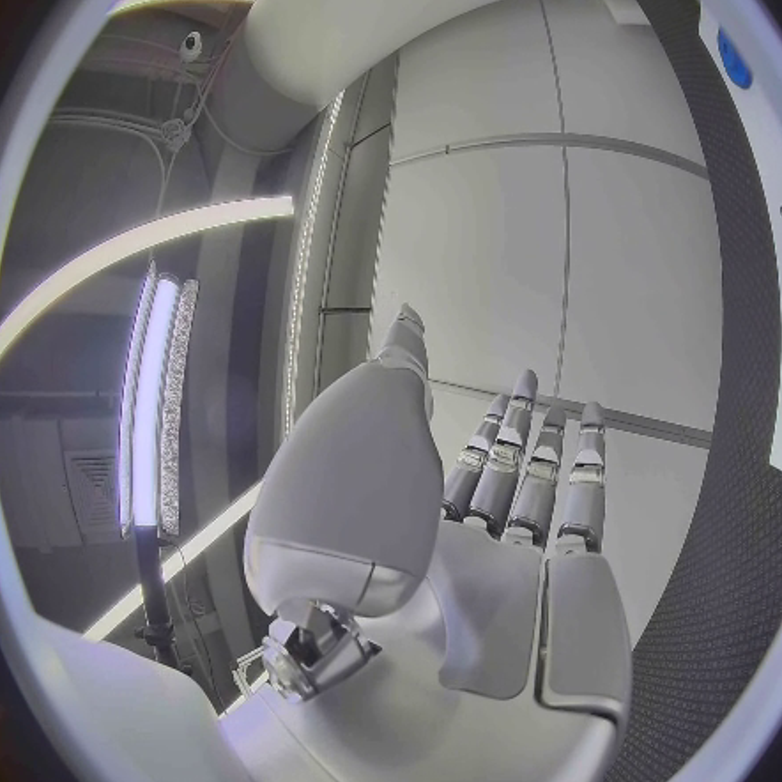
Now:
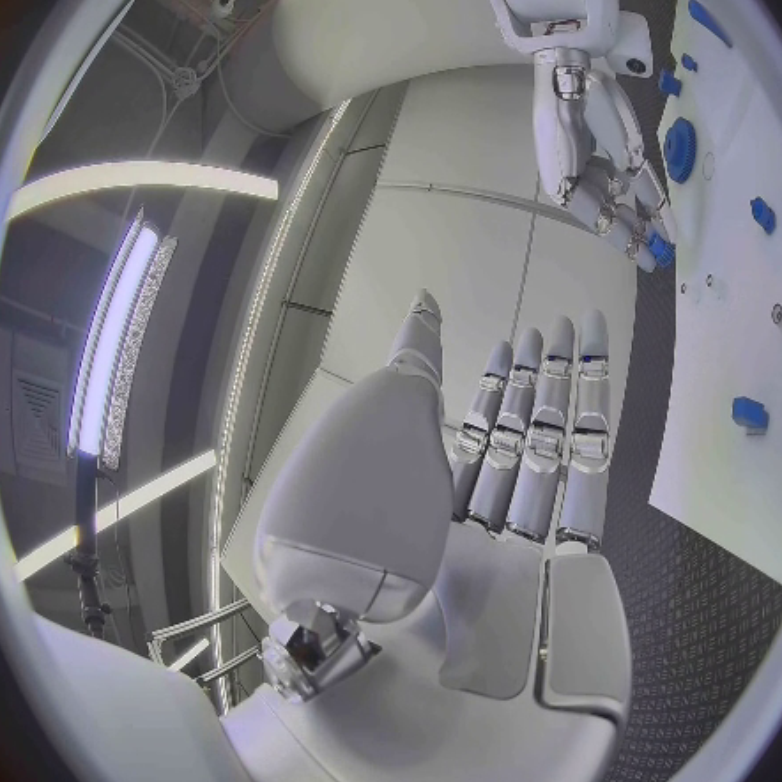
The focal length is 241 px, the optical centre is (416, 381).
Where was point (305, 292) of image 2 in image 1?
[339, 295]
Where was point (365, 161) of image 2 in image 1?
[374, 147]
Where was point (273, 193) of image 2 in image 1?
[288, 209]
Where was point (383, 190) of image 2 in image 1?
[397, 168]
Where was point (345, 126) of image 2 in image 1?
[345, 119]
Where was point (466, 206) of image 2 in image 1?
[490, 158]
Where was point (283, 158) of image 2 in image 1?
[291, 171]
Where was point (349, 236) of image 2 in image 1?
[373, 226]
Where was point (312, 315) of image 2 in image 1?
[351, 316]
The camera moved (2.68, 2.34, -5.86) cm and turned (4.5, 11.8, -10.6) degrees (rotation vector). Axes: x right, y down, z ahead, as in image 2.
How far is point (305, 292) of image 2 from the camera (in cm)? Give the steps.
Match in image 1: (339, 295)
Lens distortion: too large to triangulate
Depth by eye ≈ 179.8 cm
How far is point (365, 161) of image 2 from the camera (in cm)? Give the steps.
Match in image 1: (374, 147)
Lens distortion: too large to triangulate
Depth by eye ≈ 170.7 cm
